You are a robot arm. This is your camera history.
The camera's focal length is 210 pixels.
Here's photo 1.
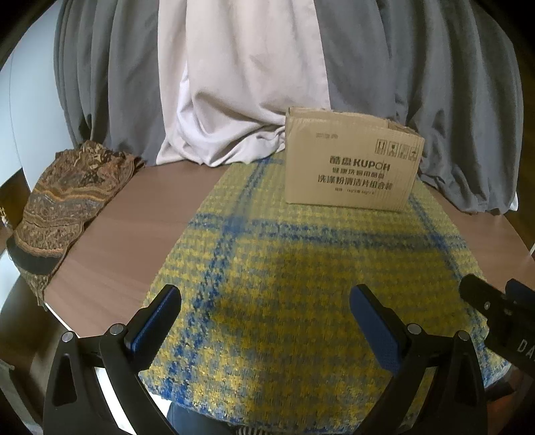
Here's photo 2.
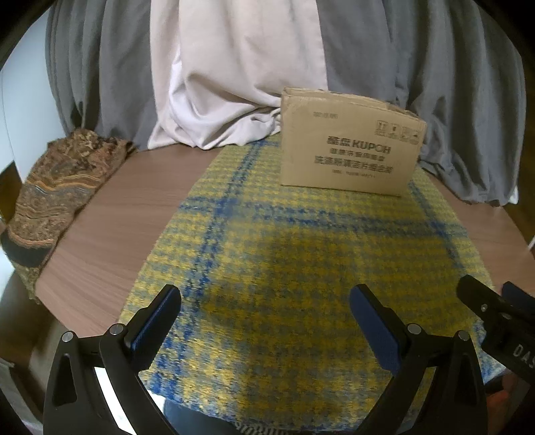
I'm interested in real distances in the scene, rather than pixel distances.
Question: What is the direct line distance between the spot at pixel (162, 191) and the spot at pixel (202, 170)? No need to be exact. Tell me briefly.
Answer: I'd say 10 centimeters.

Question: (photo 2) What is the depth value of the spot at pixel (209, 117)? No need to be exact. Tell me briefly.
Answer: 44 centimeters from the camera.

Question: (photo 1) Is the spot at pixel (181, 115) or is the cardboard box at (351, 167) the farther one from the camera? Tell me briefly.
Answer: the spot at pixel (181, 115)

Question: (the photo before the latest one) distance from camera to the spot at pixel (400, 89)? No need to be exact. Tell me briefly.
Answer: Estimated at 37 centimeters.

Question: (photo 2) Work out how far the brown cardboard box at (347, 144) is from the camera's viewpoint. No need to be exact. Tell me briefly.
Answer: Close to 27 centimeters.

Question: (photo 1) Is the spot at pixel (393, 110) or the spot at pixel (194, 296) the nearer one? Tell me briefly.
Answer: It's the spot at pixel (194, 296).

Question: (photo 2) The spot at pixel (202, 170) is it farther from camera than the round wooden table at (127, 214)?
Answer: Yes.

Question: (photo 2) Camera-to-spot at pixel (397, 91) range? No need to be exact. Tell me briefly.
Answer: The spot at pixel (397, 91) sits about 37 centimeters away.

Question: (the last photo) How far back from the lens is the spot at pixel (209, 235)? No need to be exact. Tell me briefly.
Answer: Close to 26 centimeters.

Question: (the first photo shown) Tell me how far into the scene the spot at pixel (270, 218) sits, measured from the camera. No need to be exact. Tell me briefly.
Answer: Close to 33 centimeters.

